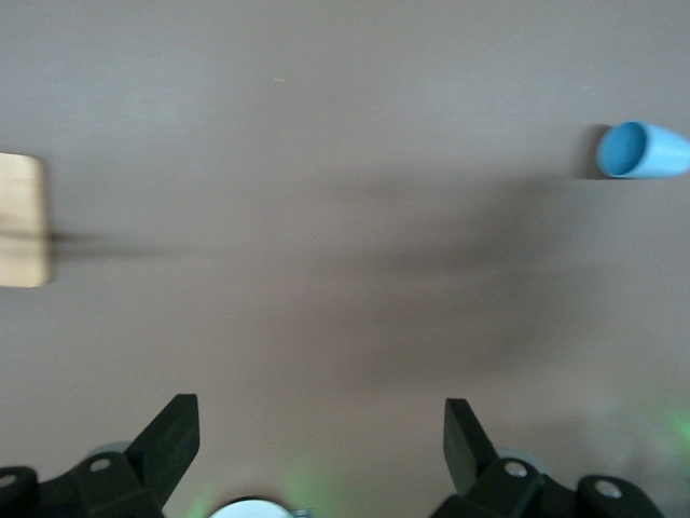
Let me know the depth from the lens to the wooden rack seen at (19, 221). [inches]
~19.4 in
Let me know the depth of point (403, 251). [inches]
~24.0 in
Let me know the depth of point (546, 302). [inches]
~26.9 in
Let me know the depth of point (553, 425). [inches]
~30.1 in
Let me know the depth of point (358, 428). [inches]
~26.8 in
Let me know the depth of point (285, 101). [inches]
~20.6 in
